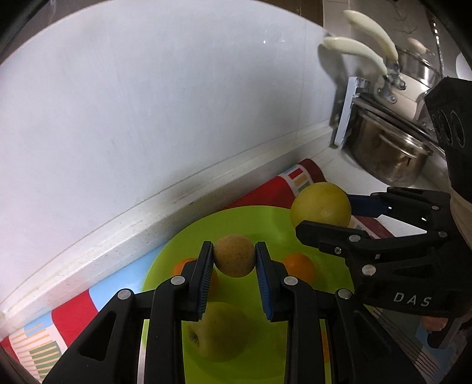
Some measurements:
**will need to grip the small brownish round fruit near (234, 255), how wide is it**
My estimate is 0.026 meters.

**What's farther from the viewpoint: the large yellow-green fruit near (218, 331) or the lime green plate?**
Farther: the lime green plate

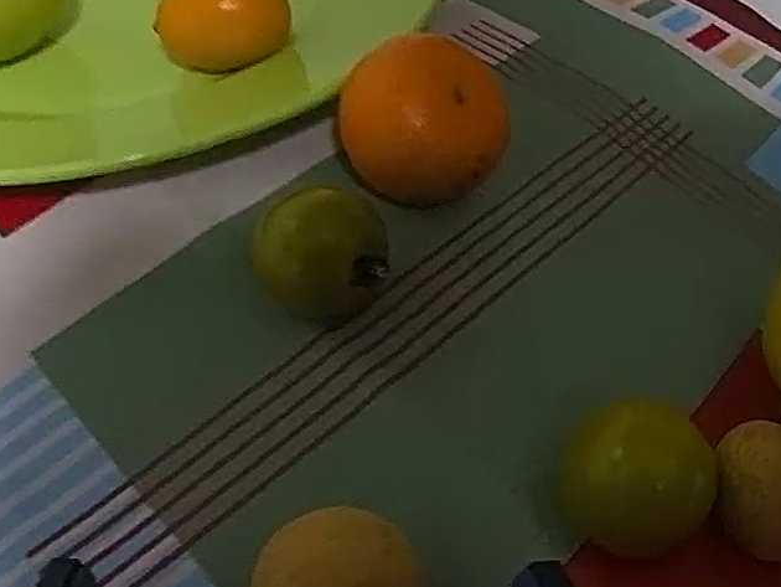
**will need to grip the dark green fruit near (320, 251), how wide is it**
My estimate is 0.028 meters.

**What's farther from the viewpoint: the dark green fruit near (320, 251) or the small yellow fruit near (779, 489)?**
Farther: the dark green fruit

